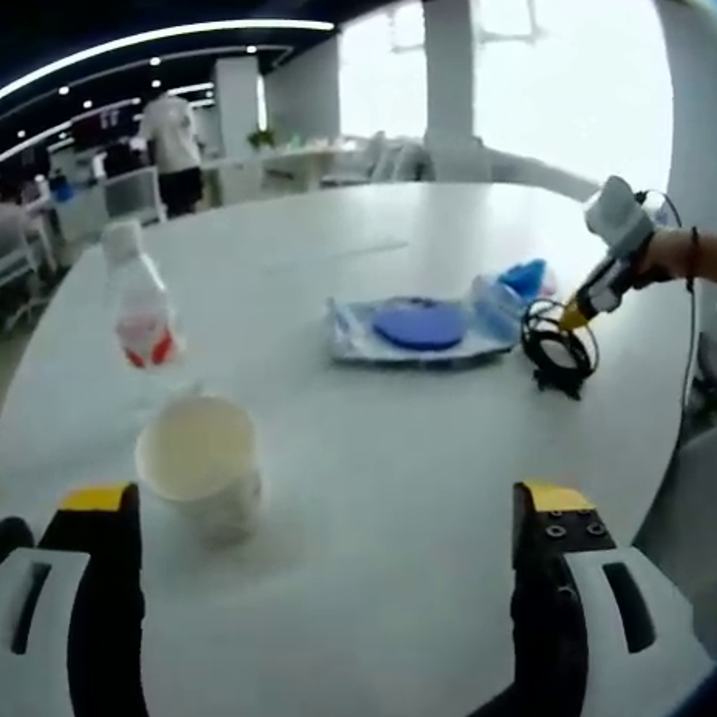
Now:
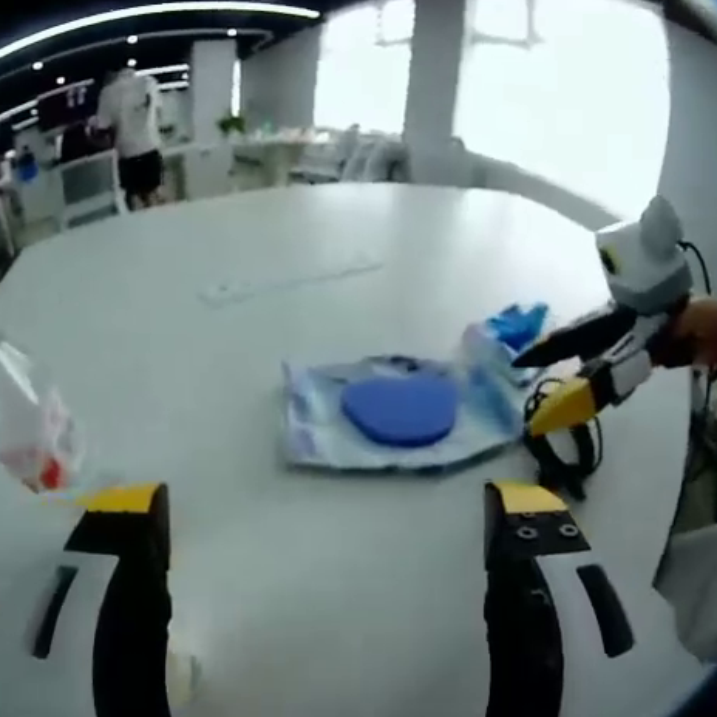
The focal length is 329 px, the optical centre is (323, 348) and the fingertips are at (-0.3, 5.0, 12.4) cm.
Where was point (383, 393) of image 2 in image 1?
[405, 318]
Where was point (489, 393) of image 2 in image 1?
[491, 318]
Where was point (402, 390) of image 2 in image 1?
[420, 316]
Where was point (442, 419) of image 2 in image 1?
[452, 333]
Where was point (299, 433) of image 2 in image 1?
[342, 339]
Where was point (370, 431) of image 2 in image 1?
[395, 340]
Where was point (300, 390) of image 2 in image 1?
[342, 314]
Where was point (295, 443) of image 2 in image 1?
[339, 345]
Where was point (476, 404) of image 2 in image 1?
[481, 325]
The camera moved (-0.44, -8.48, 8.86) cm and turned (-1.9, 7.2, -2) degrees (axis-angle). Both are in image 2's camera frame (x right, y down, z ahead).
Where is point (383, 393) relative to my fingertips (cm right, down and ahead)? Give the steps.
Same point in image 1: (405, 318)
Lens distortion: small
Without the rotation = (405, 318) rotated by (1.9, -7.2, 2) degrees = (364, 310)
Parallax in y = 310 - 393 = -83 px
Pixels from centre = 310 - 348 = -38 px
Depth = (focal length * move down - pixels from centre * move ahead) / parallax = (329 * (-8.48) - (-38) * 8.86) / (-83) = (-2789.92 - (-336.68)) / (-83) = -2453.24 / (-83) = 29.6 cm
Right of the camera: about 5.6 cm
Down from the camera: about 4.1 cm
Offset = (right, down, depth) - fingertips = (5.6, 4.1, 29.6) - (-0.3, 5.0, 12.4) = (5.9, -0.9, 17.2) cm
Between the fingers? no
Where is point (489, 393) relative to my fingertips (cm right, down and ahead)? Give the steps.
Same point in image 1: (491, 318)
Lens distortion: too large to triangulate
Depth: about 28.4 cm
Right of the camera: about 15.9 cm
Down from the camera: about 4.3 cm
Offset = (right, down, depth) - fingertips = (15.9, 4.3, 28.4) - (-0.3, 5.0, 12.4) = (16.2, -0.7, 16.0) cm
Between the fingers? no
